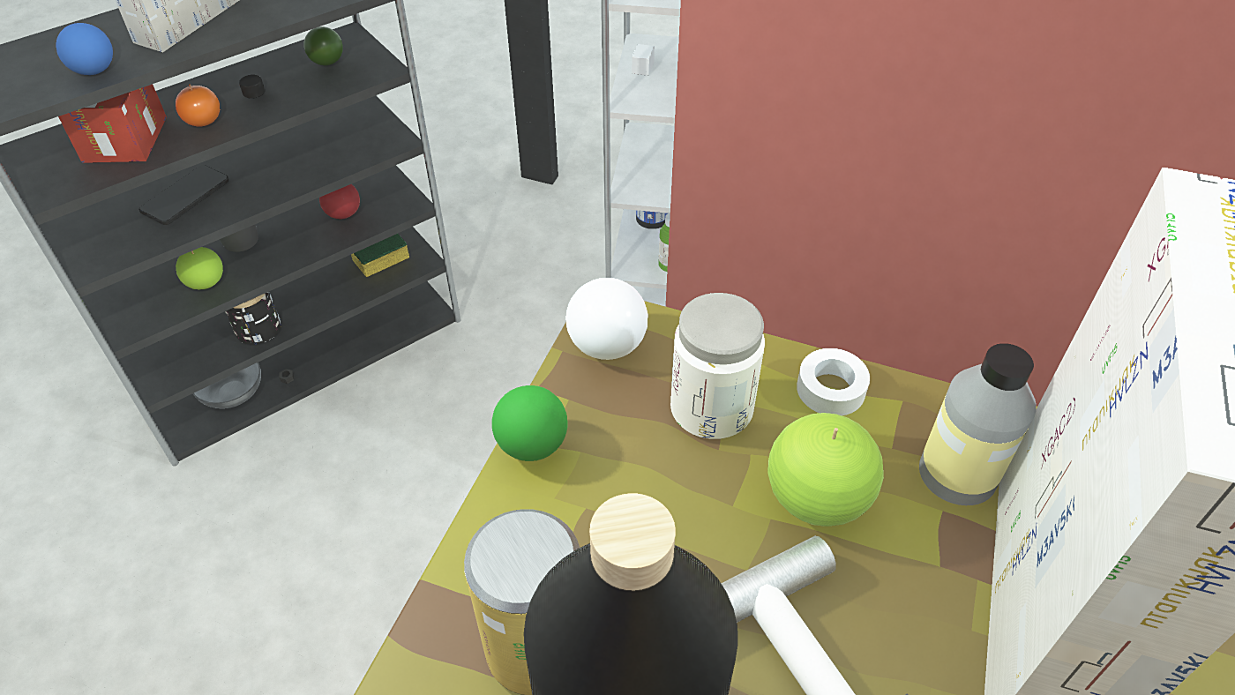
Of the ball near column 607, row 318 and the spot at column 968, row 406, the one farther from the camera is the ball near column 607, row 318.
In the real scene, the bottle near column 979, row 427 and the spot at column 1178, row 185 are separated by 20.7 cm, point to point.
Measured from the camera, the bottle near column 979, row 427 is 64.3 cm away.
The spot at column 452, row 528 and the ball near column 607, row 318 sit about 19.8 cm from each other.
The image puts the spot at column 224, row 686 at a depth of 155.1 cm.
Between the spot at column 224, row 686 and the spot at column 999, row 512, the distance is 131.6 cm.
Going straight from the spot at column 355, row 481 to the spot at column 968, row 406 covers 138.9 cm.
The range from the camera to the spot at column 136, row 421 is 190.7 cm.
